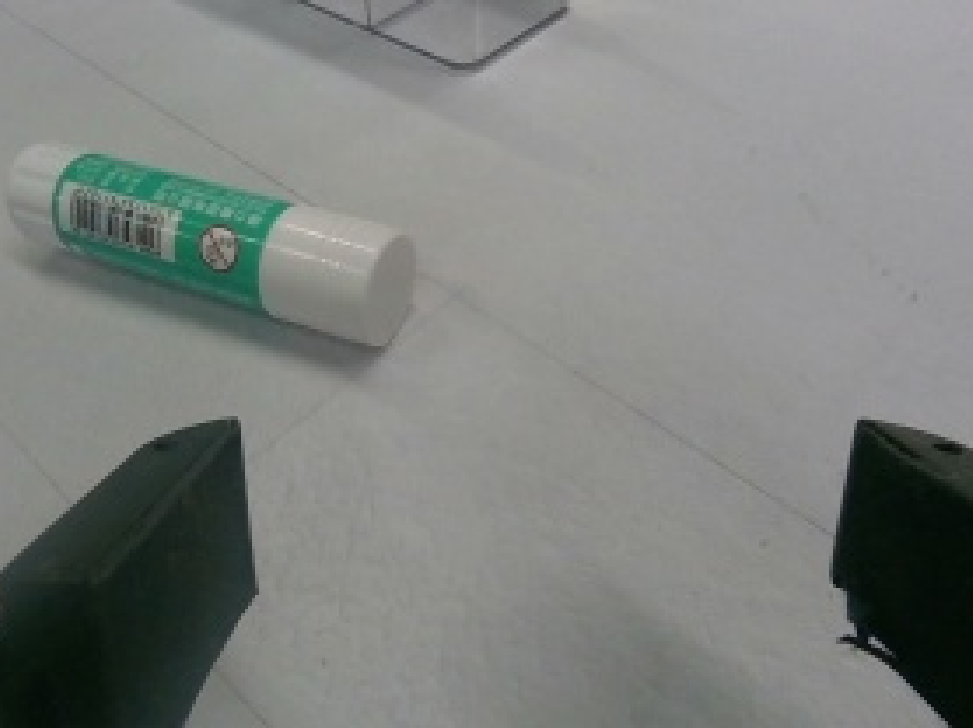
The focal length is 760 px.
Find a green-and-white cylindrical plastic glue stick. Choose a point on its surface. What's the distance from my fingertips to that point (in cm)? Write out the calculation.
Where the fingertips would meet: pixel (534, 463), depth ≈ 11.2 cm
Green-and-white cylindrical plastic glue stick: pixel (313, 267), depth ≈ 15.7 cm
Forward = object depth - fingertip depth = 15.7 - 11.2 = 4.5 cm
Right of the fingertips ≈ -4.2 cm
Down from the fingertips ≈ -3.8 cm
Straight-line distance = √(forward² + right² + down²) = √(4.5² + (-4.2)² + (-3.8)²) = 7.2 cm
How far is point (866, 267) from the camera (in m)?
0.185
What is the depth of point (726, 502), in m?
0.148
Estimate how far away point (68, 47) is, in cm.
26.2
